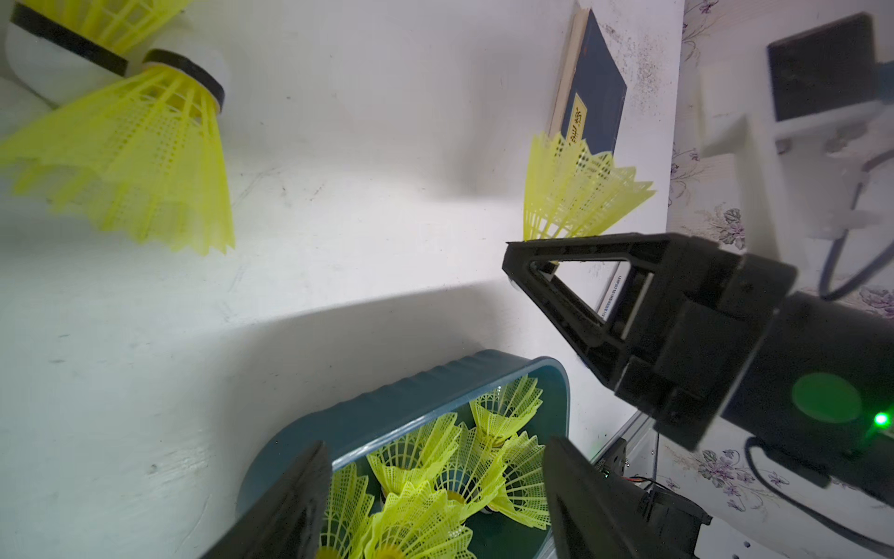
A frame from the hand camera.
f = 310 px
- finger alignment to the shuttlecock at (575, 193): 7 cm right and 5 cm up
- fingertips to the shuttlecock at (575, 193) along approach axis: 11 cm
